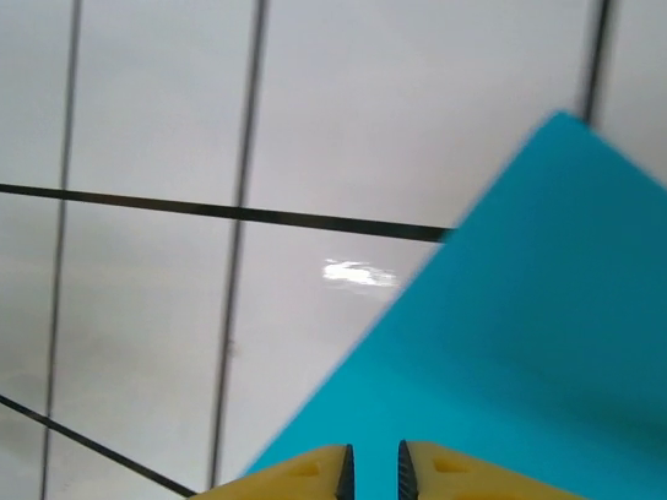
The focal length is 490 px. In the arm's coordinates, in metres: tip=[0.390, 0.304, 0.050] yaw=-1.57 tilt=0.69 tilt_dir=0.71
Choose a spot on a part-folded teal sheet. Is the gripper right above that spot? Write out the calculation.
Part-folded teal sheet: pixel (571, 344)
Where the gripper would land: (443, 426)
Offset right in the picture ≈ 0.032 m
Offset up in the picture ≈ 0.022 m
Picture right, in the arm's axes = (cos(yaw), sin(yaw)) = (cos(-1.57), sin(-1.57)) = (0.001, -1.000)
Picture up, in the arm's axes = (-sin(yaw), cos(yaw)) = (1.000, 0.001)
Move = offset right * picture right + offset up * picture up = 0.032 * (0.001, -1.000) + 0.022 * (1.000, 0.001) = (0.022, -0.032) m
Target = tip + move = (0.390, 0.304) + (0.022, -0.032) = (0.412, 0.272) m
Length of the move = sqrt(0.022^2 + (-0.032)^2) = 0.039 m
Lined up (within 0.02 m)? 0.039 >= 0.02, so no
